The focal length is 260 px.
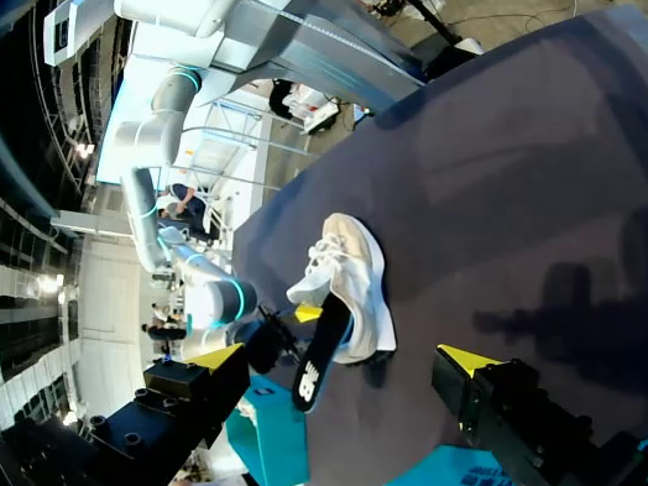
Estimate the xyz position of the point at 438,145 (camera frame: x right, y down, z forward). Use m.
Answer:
(0.192, -0.169, 0.394)

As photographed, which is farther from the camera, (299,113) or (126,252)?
(126,252)

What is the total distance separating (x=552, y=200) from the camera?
0.235m

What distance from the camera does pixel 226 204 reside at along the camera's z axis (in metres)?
4.098

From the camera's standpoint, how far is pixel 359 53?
633 millimetres

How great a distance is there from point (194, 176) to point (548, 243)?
15.862 feet

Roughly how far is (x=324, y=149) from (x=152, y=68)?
177.8 cm

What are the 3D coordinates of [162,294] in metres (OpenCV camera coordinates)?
(-4.408, 1.361, 6.043)

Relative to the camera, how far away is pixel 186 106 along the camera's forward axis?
552 mm

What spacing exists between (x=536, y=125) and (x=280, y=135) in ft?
10.627

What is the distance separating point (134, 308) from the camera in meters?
5.615

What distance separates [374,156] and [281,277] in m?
0.452

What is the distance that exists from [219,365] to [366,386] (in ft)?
1.457

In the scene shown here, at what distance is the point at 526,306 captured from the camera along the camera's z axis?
0.249 m

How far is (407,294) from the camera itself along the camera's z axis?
0.409 m

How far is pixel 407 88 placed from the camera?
0.765 metres

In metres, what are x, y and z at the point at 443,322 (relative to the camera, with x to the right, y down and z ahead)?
(0.176, 0.117, 0.346)

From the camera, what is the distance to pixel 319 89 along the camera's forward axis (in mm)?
822

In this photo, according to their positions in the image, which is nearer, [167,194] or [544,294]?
[544,294]

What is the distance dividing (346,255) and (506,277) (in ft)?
0.835

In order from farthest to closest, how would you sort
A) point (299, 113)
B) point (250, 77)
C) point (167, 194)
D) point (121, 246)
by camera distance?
point (121, 246)
point (167, 194)
point (299, 113)
point (250, 77)

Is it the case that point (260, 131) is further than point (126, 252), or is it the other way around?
point (126, 252)

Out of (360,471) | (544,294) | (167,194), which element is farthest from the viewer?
(167,194)
